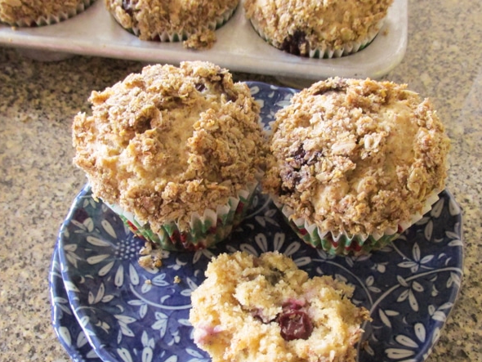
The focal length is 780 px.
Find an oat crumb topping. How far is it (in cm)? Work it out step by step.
Location: (357, 154)
Endpoints: (272, 163), (448, 148)
Size in the image = √((448 - 272)² + (163 - 148)²) = 177 px
Physical size ≈ 6.9 cm
Distance from the camera = focal length × physical size / size in the image = 780 × 6.9 / 177 = 30.4 cm
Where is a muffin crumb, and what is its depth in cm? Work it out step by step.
Location: (274, 326)
Endpoints: (191, 300), (356, 352)
Size in the image = √((356 - 191)² + (352 - 300)²) = 173 px
Physical size ≈ 6.6 cm
Distance from the camera = focal length × physical size / size in the image = 780 × 6.6 / 173 = 29.8 cm
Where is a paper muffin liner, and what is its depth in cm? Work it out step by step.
Location: (349, 239)
Endpoints: (298, 234), (430, 208)
Size in the image = √((430 - 298)² + (234 - 208)²) = 135 px
Physical size ≈ 5.6 cm
Distance from the camera = focal length × physical size / size in the image = 780 × 5.6 / 135 = 32.4 cm
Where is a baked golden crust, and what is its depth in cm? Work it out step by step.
Location: (171, 141)
Endpoints: (74, 159), (259, 127)
Size in the image = √((259 - 74)² + (159 - 127)²) = 188 px
Physical size ≈ 7.4 cm
Distance from the camera = focal length × physical size / size in the image = 780 × 7.4 / 188 = 30.7 cm
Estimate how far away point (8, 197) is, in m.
0.384
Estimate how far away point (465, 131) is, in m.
0.395
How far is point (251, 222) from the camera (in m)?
0.348
